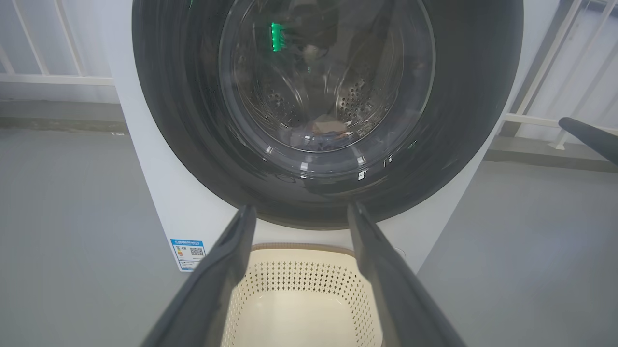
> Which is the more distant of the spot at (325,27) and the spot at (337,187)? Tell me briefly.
The spot at (337,187) sits farther back.
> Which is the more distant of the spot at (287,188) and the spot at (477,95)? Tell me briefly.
The spot at (287,188) sits farther back.
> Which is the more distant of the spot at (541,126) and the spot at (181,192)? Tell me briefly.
The spot at (541,126) sits farther back.
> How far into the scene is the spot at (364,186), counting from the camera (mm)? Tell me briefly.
The spot at (364,186) sits about 389 mm away.
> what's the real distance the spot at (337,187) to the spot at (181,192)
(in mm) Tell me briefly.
About 278 mm.
